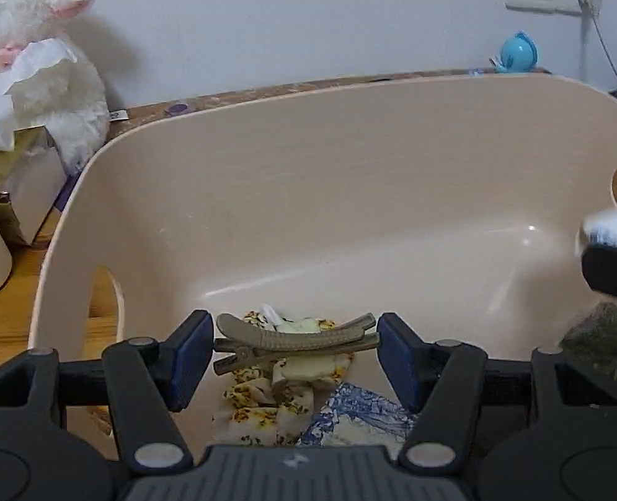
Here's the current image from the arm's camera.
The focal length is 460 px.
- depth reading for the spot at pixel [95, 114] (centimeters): 42
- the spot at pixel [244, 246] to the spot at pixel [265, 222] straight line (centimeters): 2
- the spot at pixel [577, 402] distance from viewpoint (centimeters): 8
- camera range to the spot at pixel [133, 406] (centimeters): 8
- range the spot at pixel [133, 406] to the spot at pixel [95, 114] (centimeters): 42
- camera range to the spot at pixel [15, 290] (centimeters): 30
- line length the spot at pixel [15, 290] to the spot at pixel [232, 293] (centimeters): 17
